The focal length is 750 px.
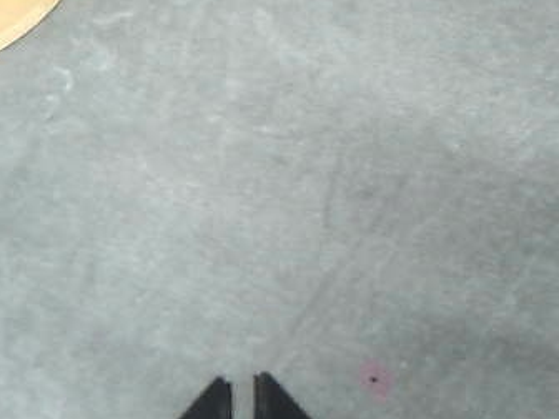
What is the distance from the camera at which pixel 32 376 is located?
0.796 feet

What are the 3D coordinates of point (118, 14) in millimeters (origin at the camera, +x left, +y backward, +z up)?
(64, -298, 78)

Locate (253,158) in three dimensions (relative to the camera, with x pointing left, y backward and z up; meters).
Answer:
(0.009, -0.268, 0.018)

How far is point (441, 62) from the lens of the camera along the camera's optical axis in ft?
0.911

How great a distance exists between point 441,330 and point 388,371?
2.2 cm

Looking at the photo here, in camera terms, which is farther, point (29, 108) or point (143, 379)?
point (29, 108)

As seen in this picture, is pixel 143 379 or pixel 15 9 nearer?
pixel 143 379

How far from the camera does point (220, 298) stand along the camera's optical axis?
24.9 centimetres

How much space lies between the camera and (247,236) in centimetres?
25.7

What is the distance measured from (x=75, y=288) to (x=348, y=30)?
13.8 centimetres

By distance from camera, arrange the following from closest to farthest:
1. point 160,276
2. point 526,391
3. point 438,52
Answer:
point 526,391
point 160,276
point 438,52

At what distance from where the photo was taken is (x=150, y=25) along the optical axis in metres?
0.295

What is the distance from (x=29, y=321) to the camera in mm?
250

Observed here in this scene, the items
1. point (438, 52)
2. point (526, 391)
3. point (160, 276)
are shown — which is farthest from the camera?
point (438, 52)

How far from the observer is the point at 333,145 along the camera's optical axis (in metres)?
0.268

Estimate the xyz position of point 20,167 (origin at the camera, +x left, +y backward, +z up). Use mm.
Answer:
(96, -275, 16)

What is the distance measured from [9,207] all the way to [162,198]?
0.056 metres

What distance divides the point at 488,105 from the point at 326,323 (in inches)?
3.81

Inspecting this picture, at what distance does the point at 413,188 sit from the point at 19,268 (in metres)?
0.139

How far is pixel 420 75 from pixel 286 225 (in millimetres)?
75

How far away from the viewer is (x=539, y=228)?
0.250 m

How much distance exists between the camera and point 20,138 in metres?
0.279

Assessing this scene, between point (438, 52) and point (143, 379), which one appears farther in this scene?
point (438, 52)
